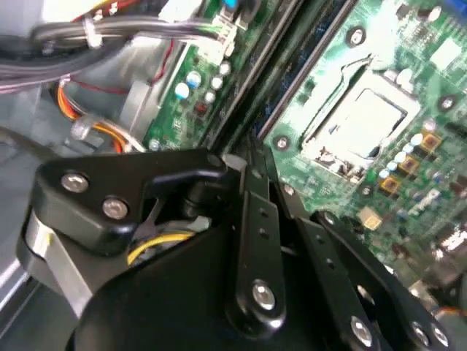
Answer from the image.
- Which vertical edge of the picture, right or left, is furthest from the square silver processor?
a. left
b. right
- a.
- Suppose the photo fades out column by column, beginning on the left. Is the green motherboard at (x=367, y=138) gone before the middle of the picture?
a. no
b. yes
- a.
